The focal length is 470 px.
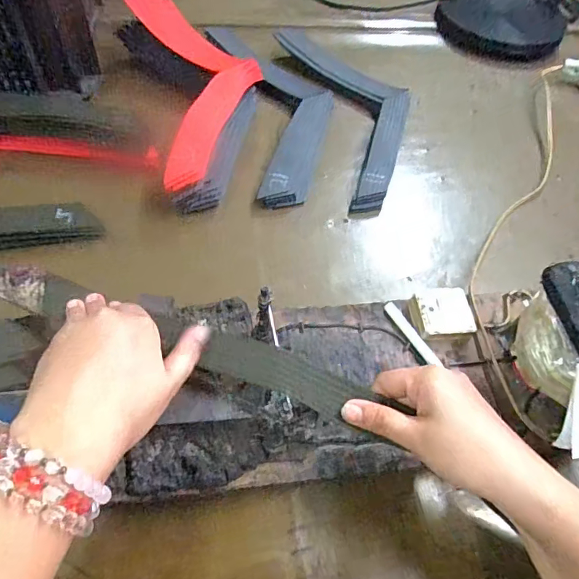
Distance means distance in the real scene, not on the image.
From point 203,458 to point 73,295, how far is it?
0.155 metres

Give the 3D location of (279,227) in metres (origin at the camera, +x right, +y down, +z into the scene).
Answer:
(-0.011, -0.069, 0.532)

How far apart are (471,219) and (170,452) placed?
413 millimetres

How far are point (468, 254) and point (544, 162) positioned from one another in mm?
211

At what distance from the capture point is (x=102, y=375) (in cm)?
25.8

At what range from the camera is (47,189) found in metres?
0.512

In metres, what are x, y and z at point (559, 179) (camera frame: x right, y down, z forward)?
(0.341, -0.139, 0.601)

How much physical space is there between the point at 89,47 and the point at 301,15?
0.399 metres

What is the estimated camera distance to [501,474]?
268 mm

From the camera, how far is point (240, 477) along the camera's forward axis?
0.338m

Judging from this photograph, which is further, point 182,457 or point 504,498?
point 182,457

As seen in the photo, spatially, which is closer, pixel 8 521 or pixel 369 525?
pixel 8 521

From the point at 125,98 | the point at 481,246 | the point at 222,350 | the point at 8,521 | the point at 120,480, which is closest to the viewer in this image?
the point at 8,521

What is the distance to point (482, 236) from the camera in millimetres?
530

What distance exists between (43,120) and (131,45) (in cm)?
16.8

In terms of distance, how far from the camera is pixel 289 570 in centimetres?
34.5

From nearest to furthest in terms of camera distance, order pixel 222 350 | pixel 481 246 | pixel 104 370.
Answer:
pixel 104 370
pixel 222 350
pixel 481 246

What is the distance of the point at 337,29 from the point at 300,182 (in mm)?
393

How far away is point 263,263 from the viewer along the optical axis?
0.505 metres

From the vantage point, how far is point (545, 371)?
0.356m

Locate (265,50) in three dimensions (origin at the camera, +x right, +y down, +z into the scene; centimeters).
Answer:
(-3.3, -33.5, 66.6)

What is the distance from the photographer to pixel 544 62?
76.0 centimetres

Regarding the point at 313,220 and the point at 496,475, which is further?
the point at 313,220
